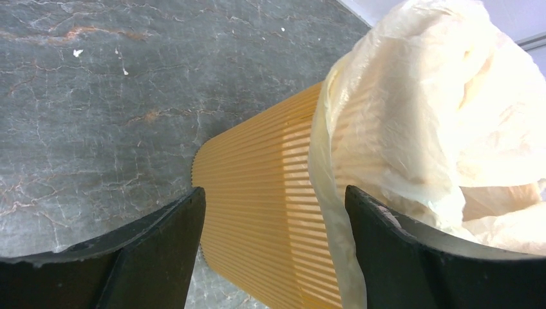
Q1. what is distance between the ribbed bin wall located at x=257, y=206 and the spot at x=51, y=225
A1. approx 20.3cm

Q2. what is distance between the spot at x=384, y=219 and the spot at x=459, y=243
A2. approx 2.4cm

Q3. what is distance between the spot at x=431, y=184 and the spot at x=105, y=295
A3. approx 11.2cm

